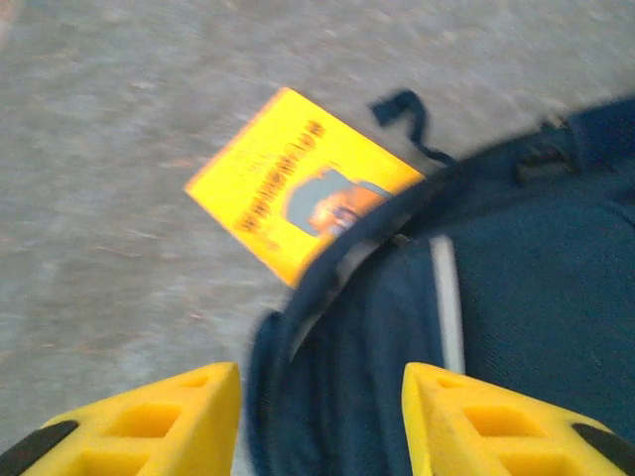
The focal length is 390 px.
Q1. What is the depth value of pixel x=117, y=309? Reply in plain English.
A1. 38.1 centimeters, roughly.

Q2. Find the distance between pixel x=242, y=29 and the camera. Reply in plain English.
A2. 44.2 centimeters.

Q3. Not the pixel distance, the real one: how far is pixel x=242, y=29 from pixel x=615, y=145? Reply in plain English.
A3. approx 38.5 centimeters

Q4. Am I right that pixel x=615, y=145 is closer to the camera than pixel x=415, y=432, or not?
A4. no

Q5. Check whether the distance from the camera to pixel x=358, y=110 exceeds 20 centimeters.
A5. yes

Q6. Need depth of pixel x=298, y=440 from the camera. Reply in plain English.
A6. It's roughly 22.6 centimeters from the lens.

